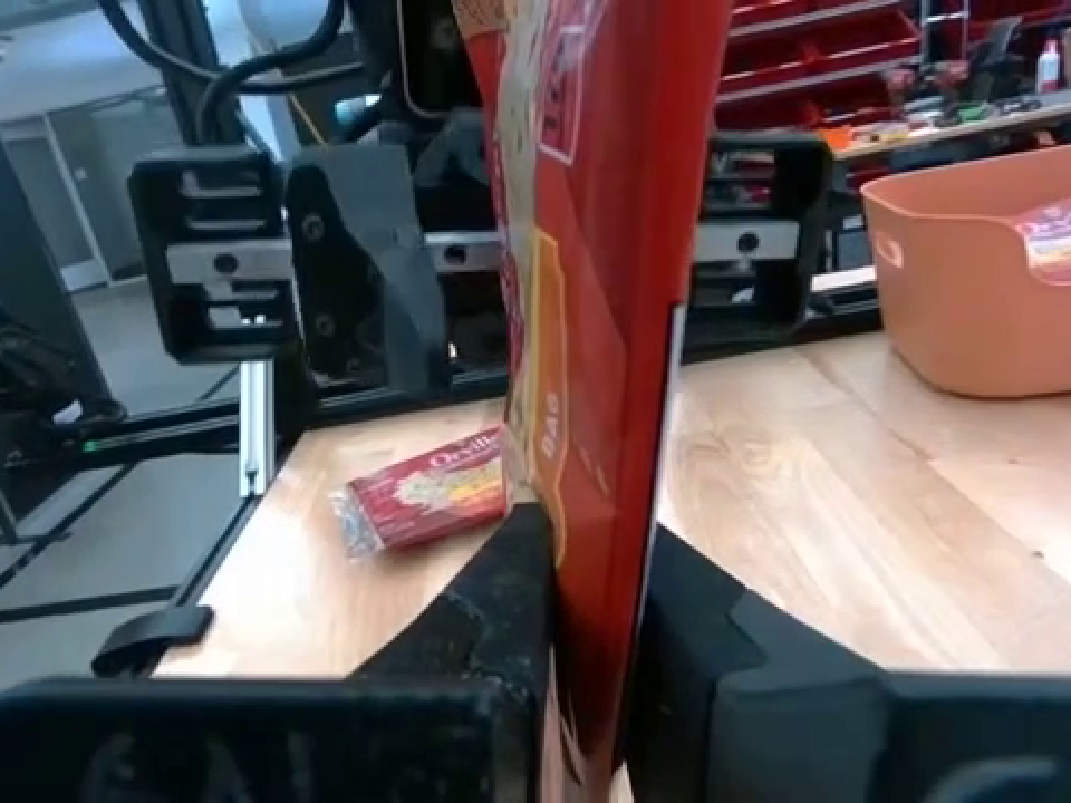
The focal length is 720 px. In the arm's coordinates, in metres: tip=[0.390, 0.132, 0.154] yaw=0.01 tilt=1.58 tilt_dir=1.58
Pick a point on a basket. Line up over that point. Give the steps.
Basket: at (1007, 335)
Spot straight below the gripper: below the picture
Offset right in the picture: about 0.263 m
Offset up in the picture: about 0.302 m
Picture right, in the arm's axes = (cos(yaw), sin(yaw)) = (cos(0.01), sin(0.01)) = (1.000, 0.010)
Picture up, in the arm's axes = (-sin(yaw), cos(yaw)) = (-0.010, 1.000)
Move = offset right * picture right + offset up * picture up = 0.263 * (1.000, 0.010) + 0.302 * (-0.010, 1.000) = (0.260, 0.305) m
Goal = tip + move = (0.390, 0.132) + (0.260, 0.305) = (0.650, 0.437) m
Distance to move = sqrt(0.260^2 + 0.305^2) = 0.401 m
Lined up already (within 0.02 m)? 0.401 >= 0.02, so no
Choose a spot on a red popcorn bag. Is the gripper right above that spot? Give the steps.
Red popcorn bag: at (427, 498)
Spot straight below the gripper: below the picture
Offset right in the picture: about -0.083 m
Offset up in the picture: about 0.286 m
Picture right, in the arm's axes = (cos(yaw), sin(yaw)) = (cos(0.01), sin(0.01)) = (1.000, 0.010)
Picture up, in the arm's axes = (-sin(yaw), cos(yaw)) = (-0.010, 1.000)
Move = offset right * picture right + offset up * picture up = -0.083 * (1.000, 0.010) + 0.286 * (-0.010, 1.000) = (-0.086, 0.285) m
Goal = tip + move = (0.390, 0.132) + (-0.086, 0.285) = (0.304, 0.417) m
Distance to move = sqrt((-0.086)^2 + 0.285^2) = 0.298 m
Lined up (within 0.02 m)? 0.298 >= 0.02, so no
